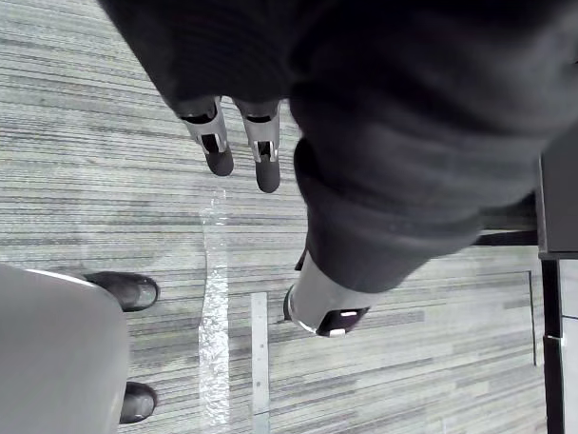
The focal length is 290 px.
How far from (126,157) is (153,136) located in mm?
63

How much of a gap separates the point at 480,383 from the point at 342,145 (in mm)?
1087

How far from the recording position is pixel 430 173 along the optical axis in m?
0.06

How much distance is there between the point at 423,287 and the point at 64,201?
0.83 m

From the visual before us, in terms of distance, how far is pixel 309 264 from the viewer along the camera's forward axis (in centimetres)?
9.6

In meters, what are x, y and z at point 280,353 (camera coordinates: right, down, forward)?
(-0.018, 0.298, 0.620)

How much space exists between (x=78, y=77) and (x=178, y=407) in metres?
0.64

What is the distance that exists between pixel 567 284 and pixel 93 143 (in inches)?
53.67

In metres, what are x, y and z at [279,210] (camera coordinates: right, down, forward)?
(-0.020, -0.013, 0.646)

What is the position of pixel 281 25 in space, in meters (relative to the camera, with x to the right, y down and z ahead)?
(-0.001, -0.041, 0.063)

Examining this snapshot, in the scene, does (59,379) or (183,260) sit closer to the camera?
(59,379)

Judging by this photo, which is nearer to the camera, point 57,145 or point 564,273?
point 57,145

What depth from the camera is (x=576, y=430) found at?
84.2 centimetres

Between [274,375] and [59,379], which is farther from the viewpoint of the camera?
[274,375]

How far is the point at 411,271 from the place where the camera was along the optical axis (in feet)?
0.28

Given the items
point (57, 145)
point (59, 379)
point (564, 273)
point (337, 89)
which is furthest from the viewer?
point (564, 273)

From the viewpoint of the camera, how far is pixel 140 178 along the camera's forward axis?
1.847 feet

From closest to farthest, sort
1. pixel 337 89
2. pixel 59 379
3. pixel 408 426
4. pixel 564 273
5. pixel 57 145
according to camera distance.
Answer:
pixel 337 89, pixel 59 379, pixel 57 145, pixel 408 426, pixel 564 273

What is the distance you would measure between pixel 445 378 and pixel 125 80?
1053 mm

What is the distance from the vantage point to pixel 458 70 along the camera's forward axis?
0.05m

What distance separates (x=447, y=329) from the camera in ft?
2.61

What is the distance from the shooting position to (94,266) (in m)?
0.53

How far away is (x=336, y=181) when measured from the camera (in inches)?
2.80
